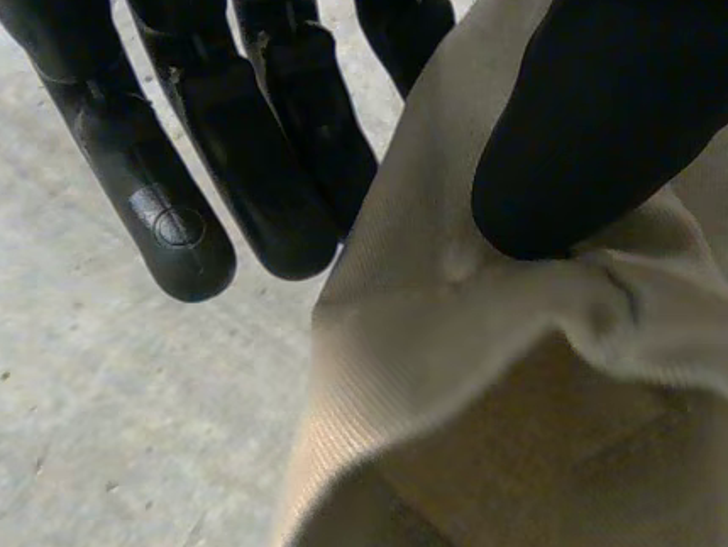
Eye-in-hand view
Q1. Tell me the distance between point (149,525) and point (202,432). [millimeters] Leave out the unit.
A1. 73

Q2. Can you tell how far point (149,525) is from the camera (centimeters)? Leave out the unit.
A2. 46.9

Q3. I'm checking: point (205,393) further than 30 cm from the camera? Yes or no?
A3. yes

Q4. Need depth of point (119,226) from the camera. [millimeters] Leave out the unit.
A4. 513

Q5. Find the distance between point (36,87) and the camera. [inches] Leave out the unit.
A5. 20.6

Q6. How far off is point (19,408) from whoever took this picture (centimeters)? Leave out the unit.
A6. 46.7

